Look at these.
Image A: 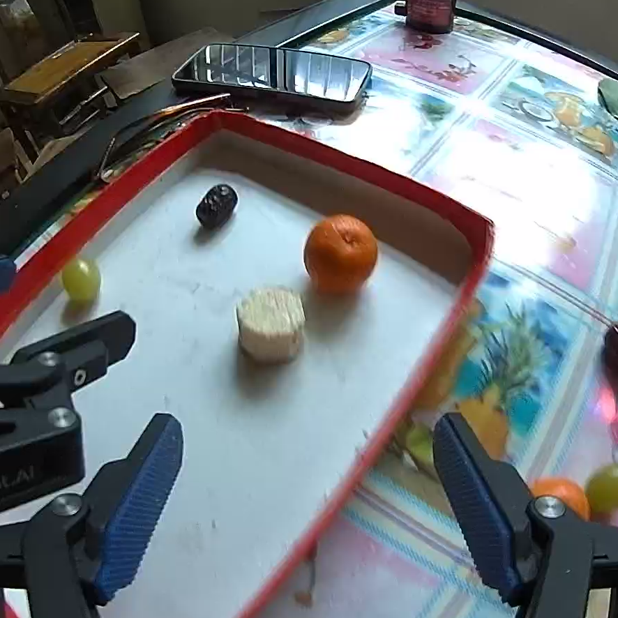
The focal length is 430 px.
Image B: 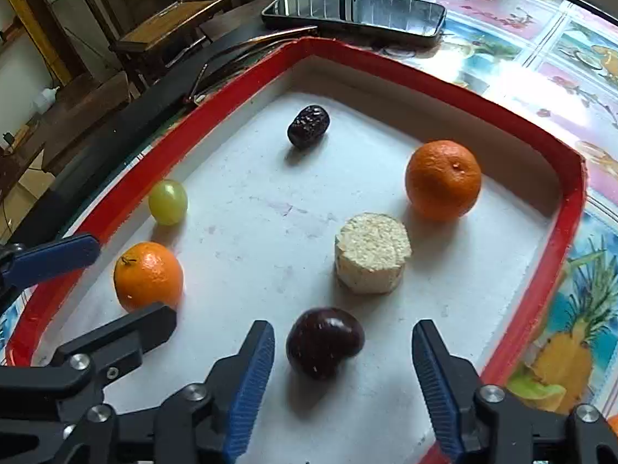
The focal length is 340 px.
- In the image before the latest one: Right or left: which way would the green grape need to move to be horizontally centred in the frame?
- Right.
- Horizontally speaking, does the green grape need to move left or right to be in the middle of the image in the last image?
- Right.
